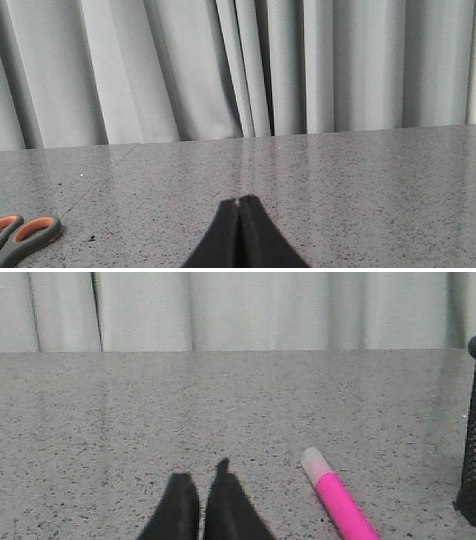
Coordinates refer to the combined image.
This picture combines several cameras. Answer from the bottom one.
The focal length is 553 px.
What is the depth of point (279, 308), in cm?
62.2
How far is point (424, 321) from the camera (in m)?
0.634
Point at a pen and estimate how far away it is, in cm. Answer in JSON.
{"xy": [355, 528], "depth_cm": 28.4}
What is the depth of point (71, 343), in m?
0.641
